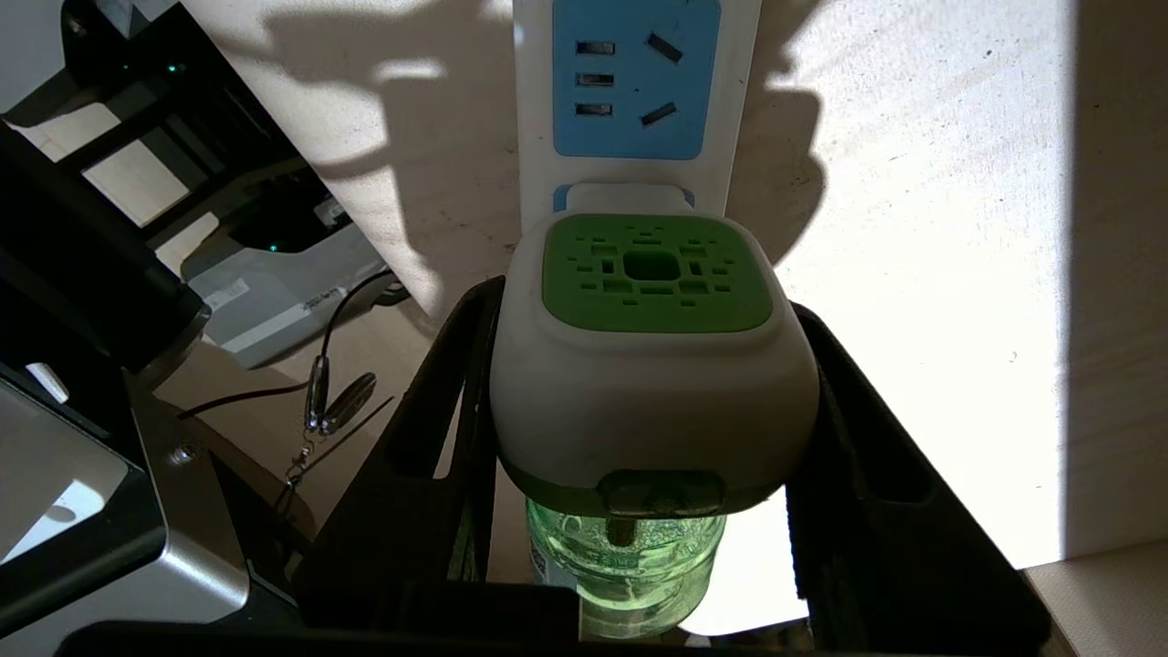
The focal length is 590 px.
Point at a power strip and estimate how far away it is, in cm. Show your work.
Location: (630, 67)
Edges: (518, 115), (740, 115)
Apparent span = 740 − 518 = 222 px
Real span ≈ 5.3 cm
Distance = focal length × real span ÷ apparent span = 590 × 5.3 ÷ 222 = 14.1 cm
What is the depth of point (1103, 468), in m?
0.250
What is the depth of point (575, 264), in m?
0.099
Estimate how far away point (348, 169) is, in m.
0.183
